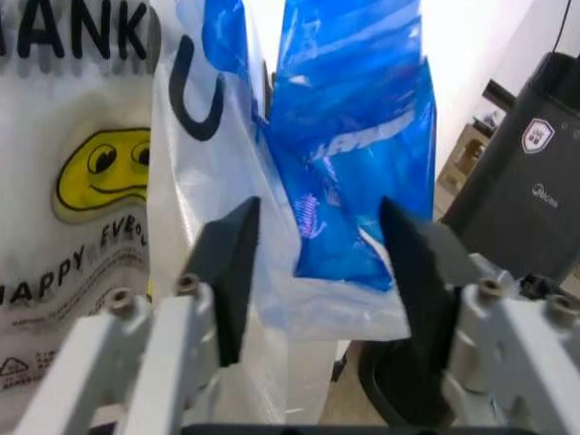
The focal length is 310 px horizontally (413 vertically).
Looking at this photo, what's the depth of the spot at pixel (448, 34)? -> About 40.2 cm.
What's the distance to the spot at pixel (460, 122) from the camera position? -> About 50.7 cm.
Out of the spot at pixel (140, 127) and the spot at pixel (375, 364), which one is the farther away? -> The spot at pixel (375, 364).
